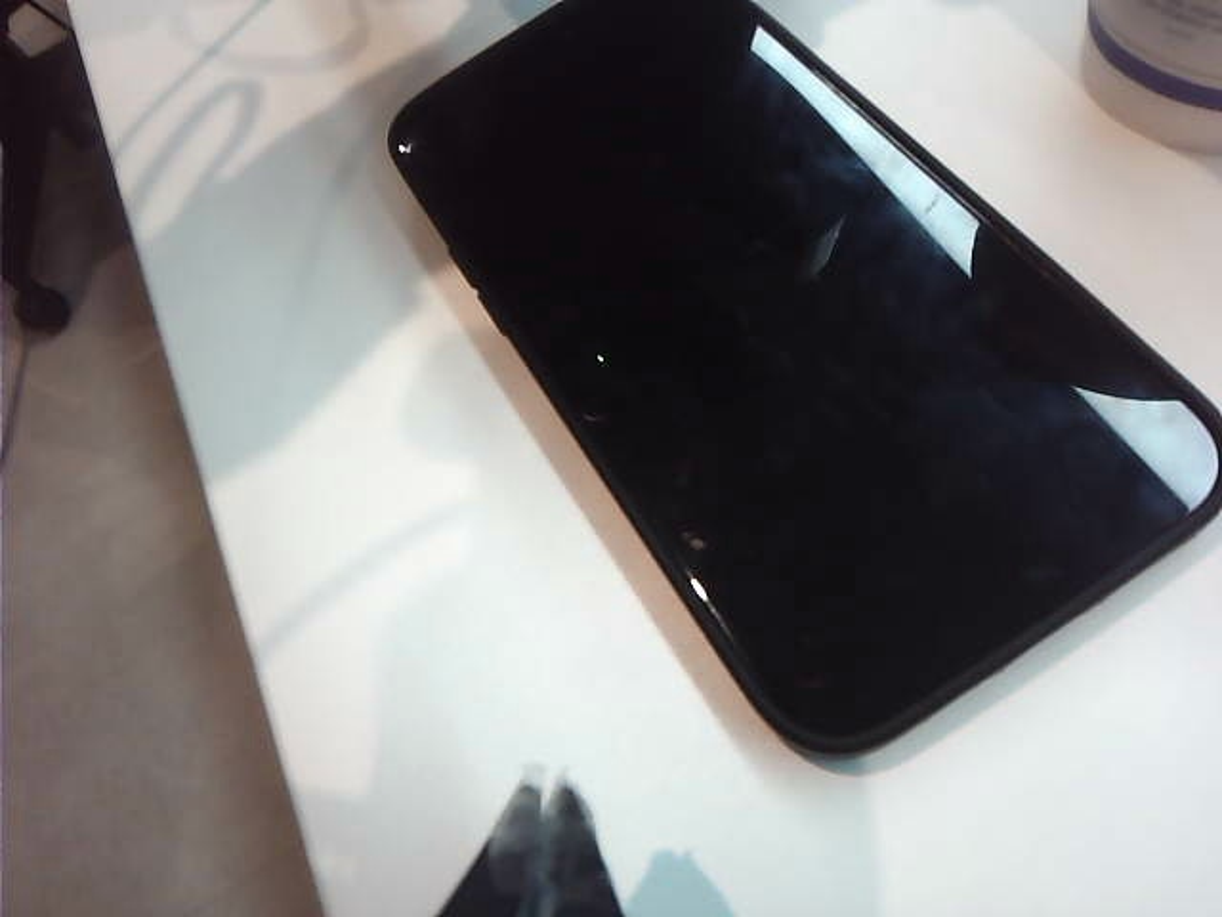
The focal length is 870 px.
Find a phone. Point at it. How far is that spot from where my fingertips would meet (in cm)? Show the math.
Where the fingertips would meet: at (540, 793), depth ≈ 9.6 cm
Phone: at (884, 444), depth ≈ 14.0 cm
Ahead = object depth − fingertip depth = 14.0 − 9.6 = 4.4 cm
Right of the fingertips ≈ 5.1 cm
Down from the fingertips ≈ -3.9 cm
Distance = √(ahead² + right² + down²) = √(4.4² + 5.1² + (-3.9)²) = 7.8 cm
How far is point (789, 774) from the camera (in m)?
0.129
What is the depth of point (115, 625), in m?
1.086
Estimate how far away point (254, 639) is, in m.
0.162
